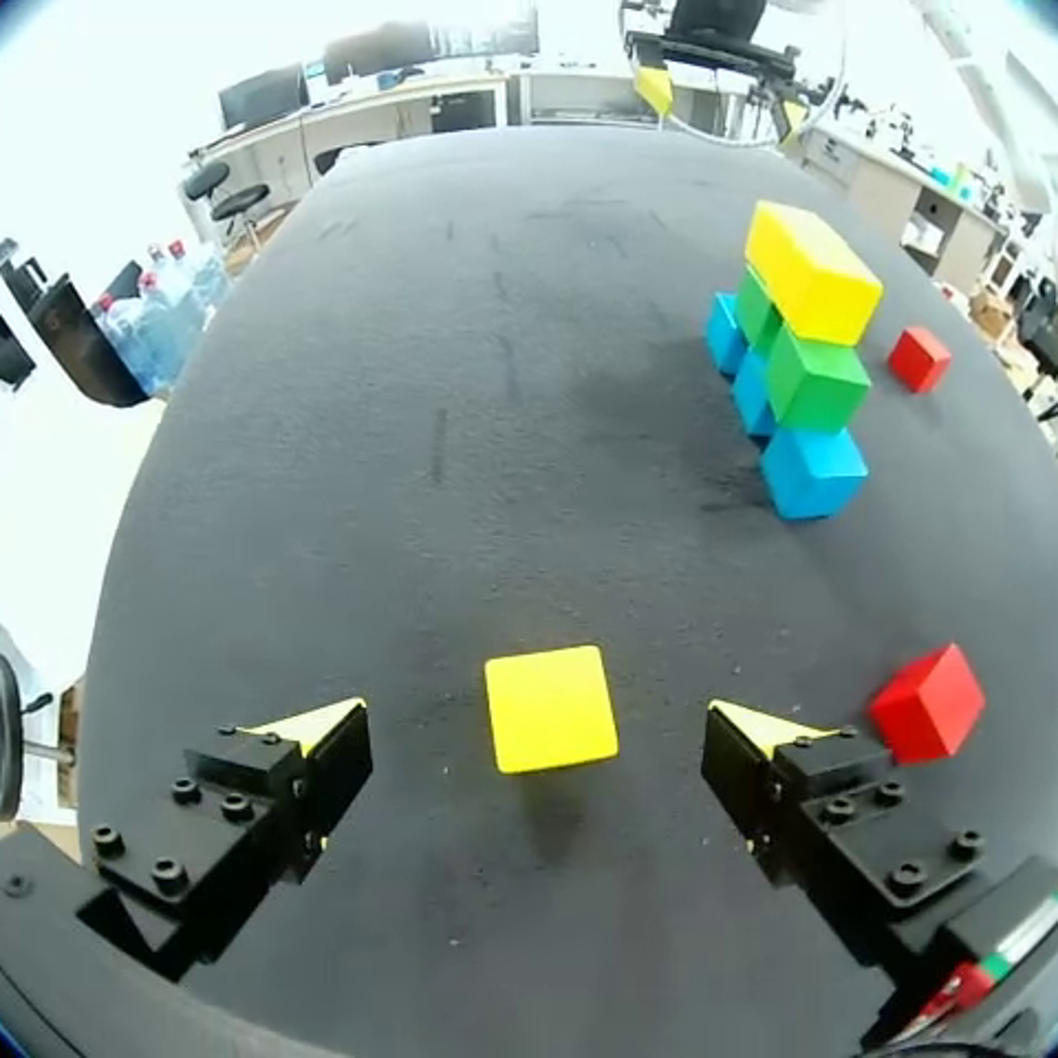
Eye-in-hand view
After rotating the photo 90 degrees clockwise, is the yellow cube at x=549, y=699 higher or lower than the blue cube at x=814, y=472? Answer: higher
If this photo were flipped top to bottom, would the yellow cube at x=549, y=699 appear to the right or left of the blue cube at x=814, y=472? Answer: left
